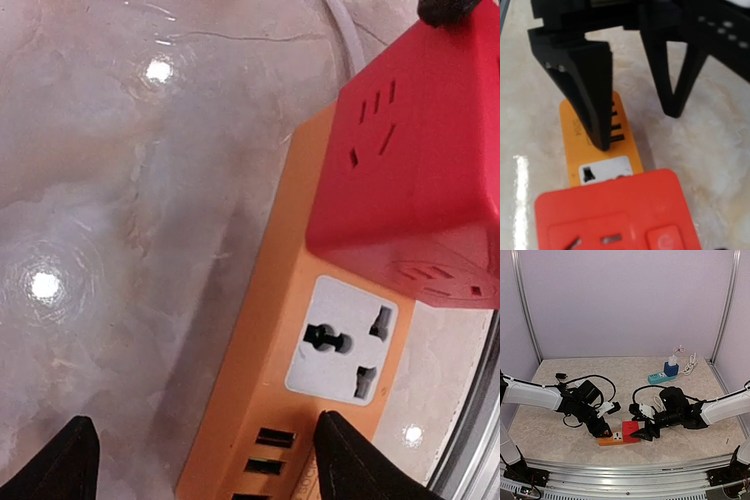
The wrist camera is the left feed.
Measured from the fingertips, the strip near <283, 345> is 33mm away.
